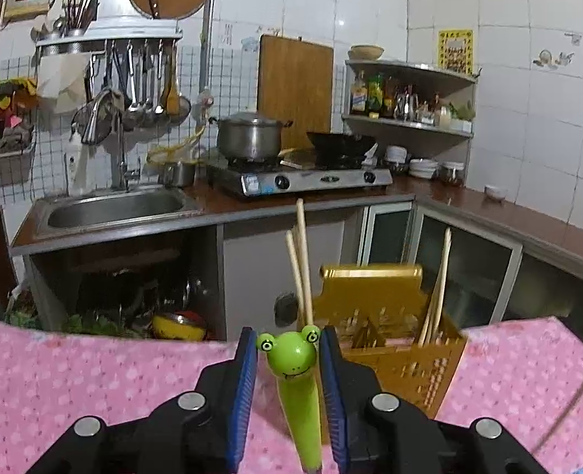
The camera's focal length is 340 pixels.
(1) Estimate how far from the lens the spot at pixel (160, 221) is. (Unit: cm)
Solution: Around 90.6 cm.
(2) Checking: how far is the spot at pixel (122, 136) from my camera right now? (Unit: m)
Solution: Around 1.141 m.
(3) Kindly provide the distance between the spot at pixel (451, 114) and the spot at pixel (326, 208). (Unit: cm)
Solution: Around 107.5 cm.
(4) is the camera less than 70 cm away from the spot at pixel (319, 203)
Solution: Nope.
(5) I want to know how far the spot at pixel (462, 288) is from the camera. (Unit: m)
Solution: Around 1.361 m.
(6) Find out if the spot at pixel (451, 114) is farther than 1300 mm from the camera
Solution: Yep.
